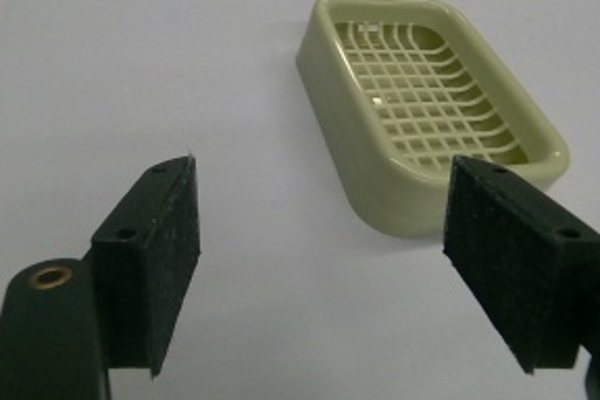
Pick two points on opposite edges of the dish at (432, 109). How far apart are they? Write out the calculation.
True size: about 9.1 cm
Edges: (326, 140), (503, 62)
Apparent size = sqrt((503 - 326)^2 + (140 - 62)^2) = 193 px
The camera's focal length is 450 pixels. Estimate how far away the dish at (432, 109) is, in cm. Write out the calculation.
Distance from the camera = focal length * true size / apparent size = 450 * 9.1 / 193 = 21.2 cm
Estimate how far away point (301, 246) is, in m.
0.17
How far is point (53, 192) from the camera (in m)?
0.17
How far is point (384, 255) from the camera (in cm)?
17.2
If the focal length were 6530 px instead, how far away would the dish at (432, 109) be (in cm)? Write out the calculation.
Distance from the camera = focal length * true size / apparent size = 6530 * 9.1 / 193 = 307.9 cm
